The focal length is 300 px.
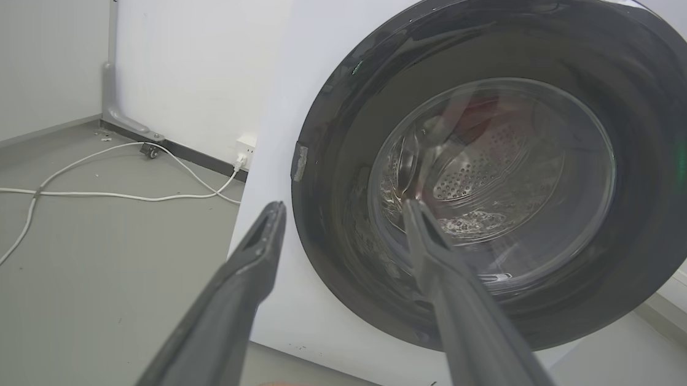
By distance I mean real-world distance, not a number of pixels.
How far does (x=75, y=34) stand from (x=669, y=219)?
1336 millimetres

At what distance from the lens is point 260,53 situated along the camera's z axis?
884 millimetres

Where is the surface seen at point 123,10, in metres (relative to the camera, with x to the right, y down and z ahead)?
(-0.667, -0.553, 0.891)

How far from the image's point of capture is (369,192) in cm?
40.8

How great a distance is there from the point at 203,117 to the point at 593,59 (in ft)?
3.46

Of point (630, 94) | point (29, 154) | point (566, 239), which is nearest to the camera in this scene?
point (630, 94)

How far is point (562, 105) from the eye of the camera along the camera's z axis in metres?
0.32

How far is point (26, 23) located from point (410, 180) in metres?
1.01

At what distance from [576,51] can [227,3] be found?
874 mm

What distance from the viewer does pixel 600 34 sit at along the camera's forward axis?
0.862 ft

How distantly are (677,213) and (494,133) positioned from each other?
221 millimetres

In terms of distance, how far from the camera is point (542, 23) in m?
0.27

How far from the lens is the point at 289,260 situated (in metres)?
0.48

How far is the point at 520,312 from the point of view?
425mm

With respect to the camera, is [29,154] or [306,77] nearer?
[306,77]

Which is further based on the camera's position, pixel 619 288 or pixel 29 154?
pixel 29 154

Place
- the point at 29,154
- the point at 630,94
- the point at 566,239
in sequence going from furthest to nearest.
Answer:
1. the point at 29,154
2. the point at 566,239
3. the point at 630,94

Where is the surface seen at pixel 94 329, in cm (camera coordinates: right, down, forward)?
(-46.6, 25.8, 55.9)

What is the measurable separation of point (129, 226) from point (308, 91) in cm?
71.5

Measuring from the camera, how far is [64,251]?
0.67m

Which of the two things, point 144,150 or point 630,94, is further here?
point 144,150

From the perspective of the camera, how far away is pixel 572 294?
395mm

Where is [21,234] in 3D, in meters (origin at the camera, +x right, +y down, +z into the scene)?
(-0.734, 0.094, 0.668)
